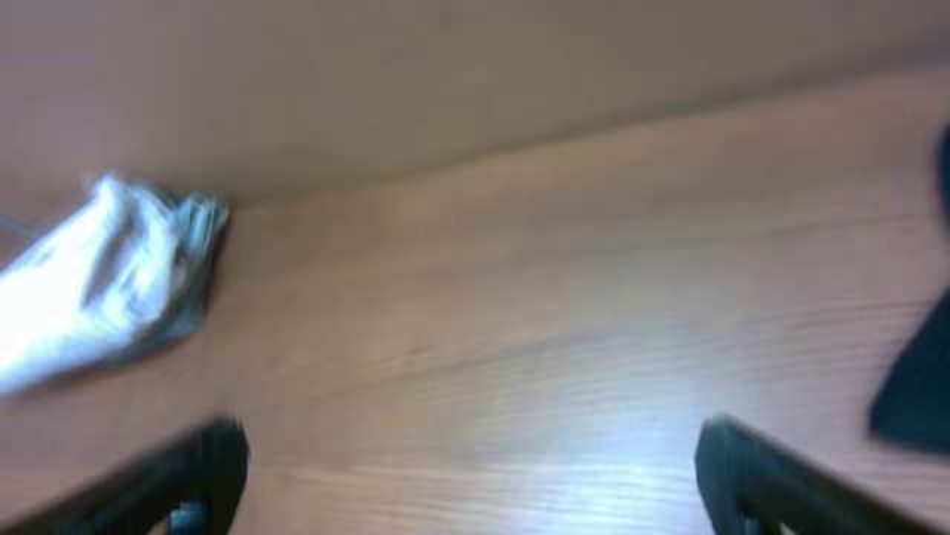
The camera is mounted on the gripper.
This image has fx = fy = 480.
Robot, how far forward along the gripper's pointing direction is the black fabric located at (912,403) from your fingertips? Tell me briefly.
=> Roughly 202mm ahead of the tips.
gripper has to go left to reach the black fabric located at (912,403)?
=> no
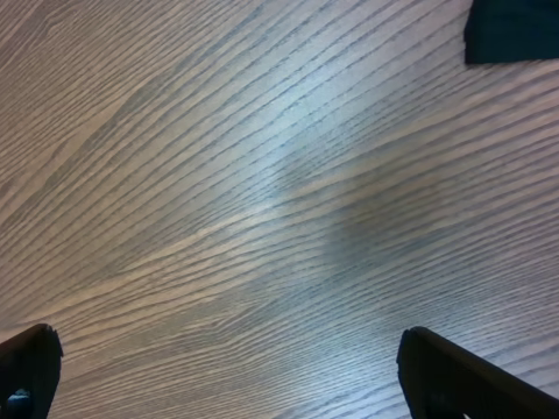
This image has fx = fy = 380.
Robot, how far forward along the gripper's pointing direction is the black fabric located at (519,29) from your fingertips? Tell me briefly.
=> Roughly 169mm ahead of the tips.
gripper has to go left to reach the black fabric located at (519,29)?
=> no
